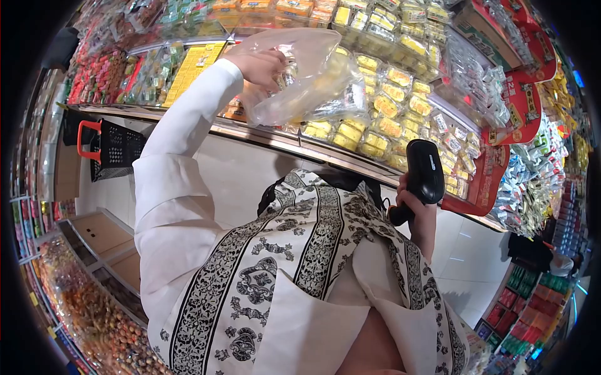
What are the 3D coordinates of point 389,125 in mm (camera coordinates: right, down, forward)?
(176, -148, 359)

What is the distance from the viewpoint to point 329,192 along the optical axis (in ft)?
1.086

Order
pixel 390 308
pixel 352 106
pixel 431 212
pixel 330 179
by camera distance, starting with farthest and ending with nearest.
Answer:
pixel 330 179 → pixel 352 106 → pixel 431 212 → pixel 390 308

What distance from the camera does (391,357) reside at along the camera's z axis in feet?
0.390

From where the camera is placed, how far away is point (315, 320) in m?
0.141

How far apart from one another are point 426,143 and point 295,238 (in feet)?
0.808

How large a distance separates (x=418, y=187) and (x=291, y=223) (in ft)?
0.613

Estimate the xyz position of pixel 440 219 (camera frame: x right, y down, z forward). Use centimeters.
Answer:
(121.0, 22.0, 141.0)

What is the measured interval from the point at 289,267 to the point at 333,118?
33.0 cm

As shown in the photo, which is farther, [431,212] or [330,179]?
[330,179]

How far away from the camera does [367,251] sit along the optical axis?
221mm

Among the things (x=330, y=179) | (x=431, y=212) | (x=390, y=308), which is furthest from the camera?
(x=330, y=179)

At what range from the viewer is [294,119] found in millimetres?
404

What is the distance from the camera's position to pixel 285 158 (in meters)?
1.385

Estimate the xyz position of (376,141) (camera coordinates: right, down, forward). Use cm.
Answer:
(16.4, -12.6, 41.2)

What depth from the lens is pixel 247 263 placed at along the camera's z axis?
0.569ft

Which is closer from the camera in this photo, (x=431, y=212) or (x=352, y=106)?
(x=431, y=212)

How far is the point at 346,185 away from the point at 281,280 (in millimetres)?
279

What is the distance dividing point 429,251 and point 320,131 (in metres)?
0.339

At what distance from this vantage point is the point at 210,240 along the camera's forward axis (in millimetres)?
185

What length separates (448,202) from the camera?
2.019ft

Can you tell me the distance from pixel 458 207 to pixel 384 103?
1.877 ft
